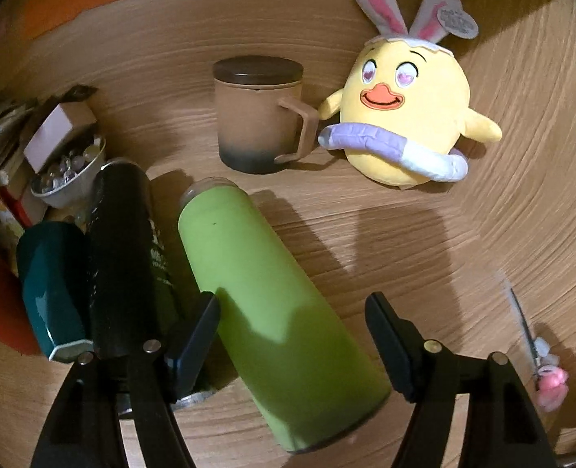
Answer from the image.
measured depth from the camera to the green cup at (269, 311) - 11 cm
